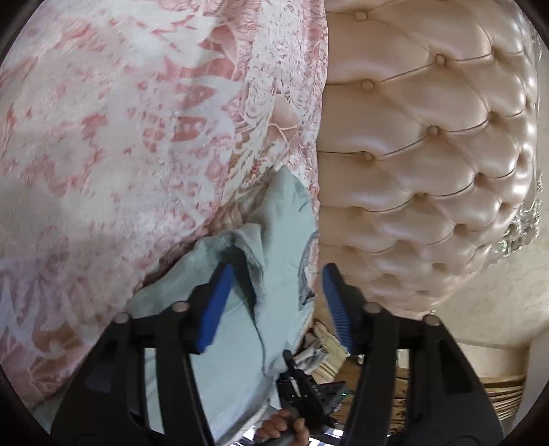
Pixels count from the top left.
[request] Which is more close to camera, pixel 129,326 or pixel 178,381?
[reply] pixel 178,381
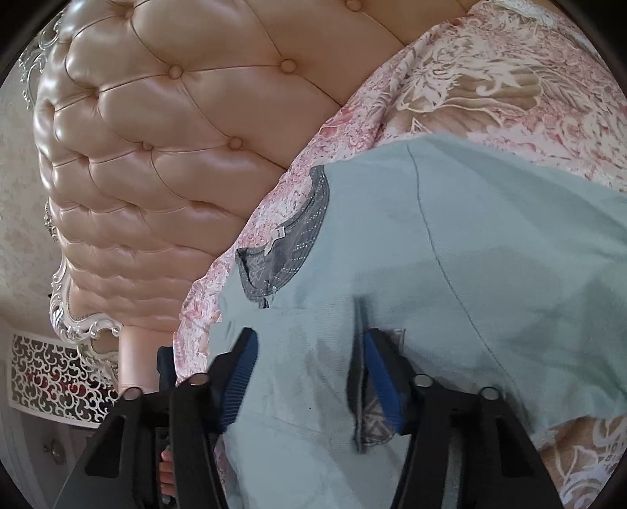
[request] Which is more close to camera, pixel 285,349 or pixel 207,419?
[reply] pixel 207,419
